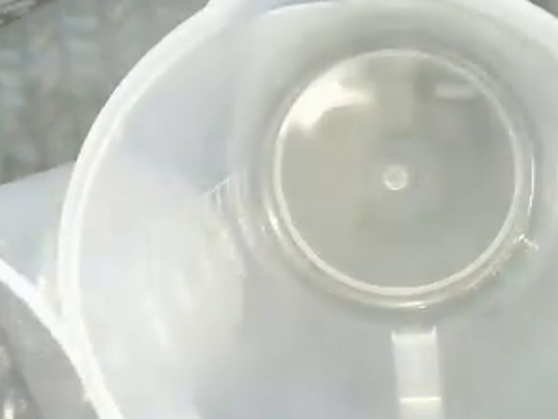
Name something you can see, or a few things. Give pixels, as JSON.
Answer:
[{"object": "clear measuring beaker", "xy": [389, 177]}]

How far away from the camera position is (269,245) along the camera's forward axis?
20.4cm

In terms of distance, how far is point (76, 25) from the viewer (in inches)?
9.23

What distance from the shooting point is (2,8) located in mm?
222

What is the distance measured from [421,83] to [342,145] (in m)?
0.030

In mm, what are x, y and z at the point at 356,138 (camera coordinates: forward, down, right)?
(201, -21, 22)

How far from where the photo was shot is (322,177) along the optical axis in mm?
206

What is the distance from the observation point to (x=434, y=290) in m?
0.206

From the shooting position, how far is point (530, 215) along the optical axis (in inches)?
7.54

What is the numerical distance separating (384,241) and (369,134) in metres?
0.033

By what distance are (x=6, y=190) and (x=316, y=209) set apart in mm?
92

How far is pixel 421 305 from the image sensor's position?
0.675ft

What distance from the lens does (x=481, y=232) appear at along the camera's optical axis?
0.199 metres

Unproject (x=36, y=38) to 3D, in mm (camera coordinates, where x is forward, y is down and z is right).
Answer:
(239, -65, -90)
